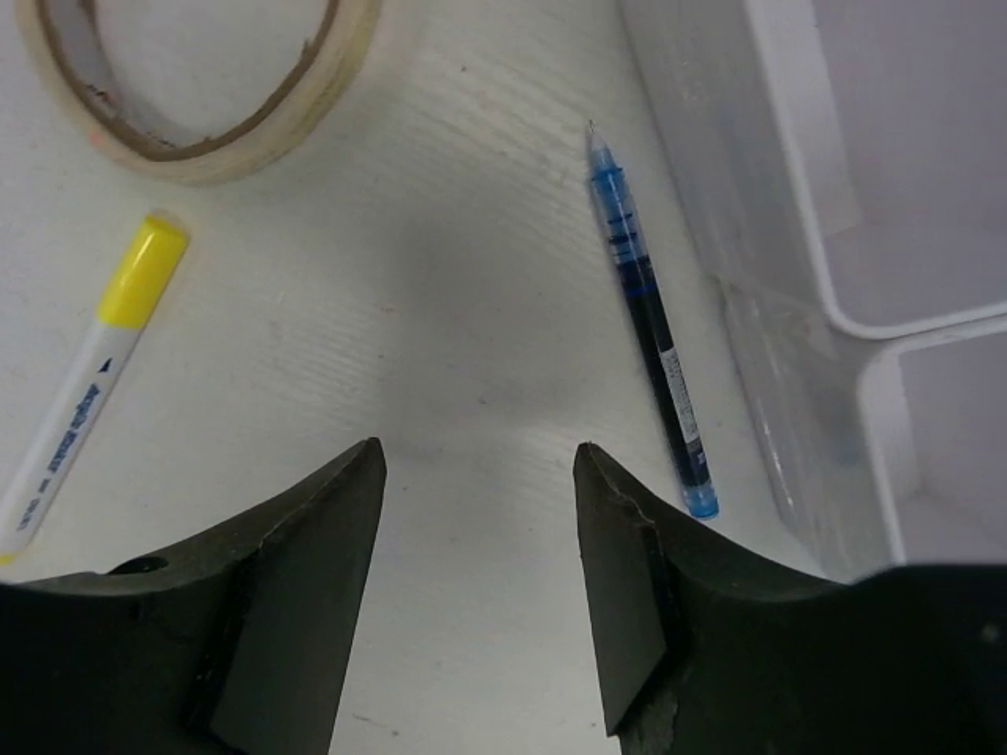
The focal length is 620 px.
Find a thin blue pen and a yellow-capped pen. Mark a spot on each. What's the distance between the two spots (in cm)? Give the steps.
Thin blue pen: at (617, 211), depth ≈ 17.0 cm
Yellow-capped pen: at (137, 283), depth ≈ 16.6 cm
Difference in the image plane ≈ 13.3 cm
Depth difference = 17.0 − 16.6 = 0.4 cm
Straight-line distance = √(difference in the image plane² + depth difference²) = √(13.3² + 0.4²) = 13.3 cm
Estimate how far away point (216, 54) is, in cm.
15.6
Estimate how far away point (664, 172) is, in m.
0.171
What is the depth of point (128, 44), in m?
0.154
